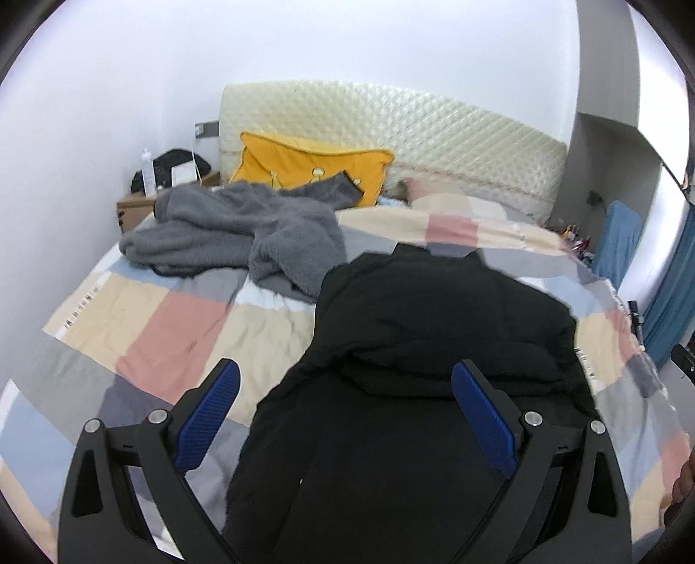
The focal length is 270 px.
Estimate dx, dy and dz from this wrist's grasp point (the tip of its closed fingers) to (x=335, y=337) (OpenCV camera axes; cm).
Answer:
(-0.9, 2.2, 16.4)

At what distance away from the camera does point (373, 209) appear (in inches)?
30.00

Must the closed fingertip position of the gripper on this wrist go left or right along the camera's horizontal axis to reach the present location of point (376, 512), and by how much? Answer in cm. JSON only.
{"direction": "right", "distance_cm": 2.9}

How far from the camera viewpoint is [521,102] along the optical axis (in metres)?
0.867

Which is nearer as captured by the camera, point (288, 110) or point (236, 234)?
point (236, 234)

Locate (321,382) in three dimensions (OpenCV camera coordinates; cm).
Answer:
(-2.8, 12.1, 31.8)

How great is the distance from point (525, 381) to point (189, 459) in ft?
1.219

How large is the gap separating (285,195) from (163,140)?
1.014 metres

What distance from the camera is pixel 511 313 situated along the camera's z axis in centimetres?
30.5

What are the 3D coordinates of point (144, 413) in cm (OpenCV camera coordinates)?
(-27.6, 17.6, 26.1)

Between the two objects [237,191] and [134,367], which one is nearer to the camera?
[134,367]

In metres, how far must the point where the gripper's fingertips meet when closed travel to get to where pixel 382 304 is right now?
0.183

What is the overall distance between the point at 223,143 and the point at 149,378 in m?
1.104

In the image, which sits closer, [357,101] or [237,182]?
[237,182]

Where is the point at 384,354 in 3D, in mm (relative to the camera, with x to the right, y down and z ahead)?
(43, 75, 284)

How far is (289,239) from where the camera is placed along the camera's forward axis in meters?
0.513

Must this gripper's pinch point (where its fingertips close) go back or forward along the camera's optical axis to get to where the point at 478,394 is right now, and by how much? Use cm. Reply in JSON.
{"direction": "back", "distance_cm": 4.6}

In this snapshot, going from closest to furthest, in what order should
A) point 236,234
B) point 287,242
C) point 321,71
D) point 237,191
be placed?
1. point 287,242
2. point 236,234
3. point 237,191
4. point 321,71

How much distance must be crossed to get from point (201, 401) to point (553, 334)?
440mm

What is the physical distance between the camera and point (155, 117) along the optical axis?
964 millimetres

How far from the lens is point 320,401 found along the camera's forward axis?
302 millimetres

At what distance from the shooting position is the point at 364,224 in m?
0.730

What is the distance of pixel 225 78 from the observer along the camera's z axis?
91.3 centimetres

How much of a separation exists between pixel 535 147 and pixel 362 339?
4.346 feet

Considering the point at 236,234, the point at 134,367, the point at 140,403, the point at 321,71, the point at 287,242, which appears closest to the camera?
the point at 140,403

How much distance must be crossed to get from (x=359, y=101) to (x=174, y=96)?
1.006 meters

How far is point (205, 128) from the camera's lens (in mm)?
1068
